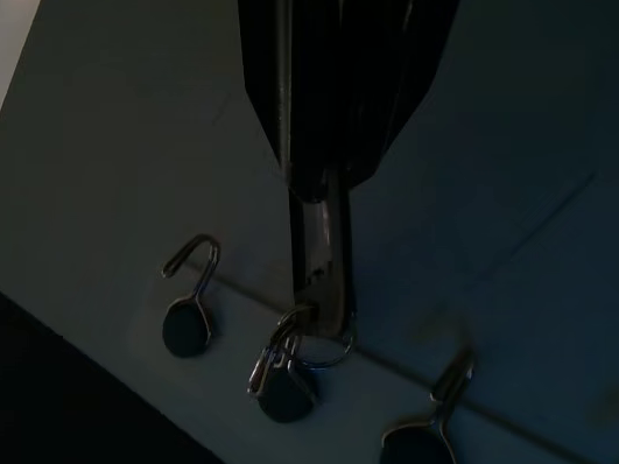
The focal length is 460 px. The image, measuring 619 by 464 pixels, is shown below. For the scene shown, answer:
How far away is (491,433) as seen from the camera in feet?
0.374

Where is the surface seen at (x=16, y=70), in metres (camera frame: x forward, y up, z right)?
(0.230, 0.083, -0.150)

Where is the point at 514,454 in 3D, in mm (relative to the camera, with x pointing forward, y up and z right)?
(111, -54, 50)

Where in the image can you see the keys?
[317, 272]

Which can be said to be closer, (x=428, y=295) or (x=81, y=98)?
(x=428, y=295)

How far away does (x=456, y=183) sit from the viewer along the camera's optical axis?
127 mm

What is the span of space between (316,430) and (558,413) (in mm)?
64

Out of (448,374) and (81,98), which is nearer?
(448,374)

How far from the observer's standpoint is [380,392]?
5.01 inches

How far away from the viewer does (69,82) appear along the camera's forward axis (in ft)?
0.685

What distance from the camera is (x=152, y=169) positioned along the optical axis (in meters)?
0.177

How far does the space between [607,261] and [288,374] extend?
0.290 ft

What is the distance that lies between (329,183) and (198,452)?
0.115m

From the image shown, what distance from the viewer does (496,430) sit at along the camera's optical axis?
114mm

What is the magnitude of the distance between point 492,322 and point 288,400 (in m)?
0.062

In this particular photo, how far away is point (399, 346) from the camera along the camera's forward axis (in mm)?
127

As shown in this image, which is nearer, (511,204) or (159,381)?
(511,204)

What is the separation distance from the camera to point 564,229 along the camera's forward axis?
0.115 m
